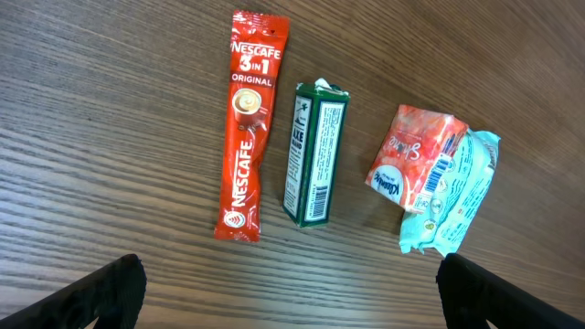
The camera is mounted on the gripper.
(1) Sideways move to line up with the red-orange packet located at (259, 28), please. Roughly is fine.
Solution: left: 0.02 m
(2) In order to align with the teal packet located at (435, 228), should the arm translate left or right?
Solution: right
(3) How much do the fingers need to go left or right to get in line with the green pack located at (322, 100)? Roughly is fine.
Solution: right: 0.02 m
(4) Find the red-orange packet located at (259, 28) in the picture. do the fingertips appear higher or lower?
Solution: lower
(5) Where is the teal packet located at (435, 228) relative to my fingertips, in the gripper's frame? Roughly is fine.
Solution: right: 0.13 m / down: 0.09 m / forward: 0.14 m
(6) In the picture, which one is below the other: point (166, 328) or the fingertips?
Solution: point (166, 328)
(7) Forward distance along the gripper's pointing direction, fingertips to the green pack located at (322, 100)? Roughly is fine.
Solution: about 0.11 m
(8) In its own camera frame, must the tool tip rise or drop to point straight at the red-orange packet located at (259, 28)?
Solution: up
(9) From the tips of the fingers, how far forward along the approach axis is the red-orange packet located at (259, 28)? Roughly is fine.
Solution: about 0.12 m
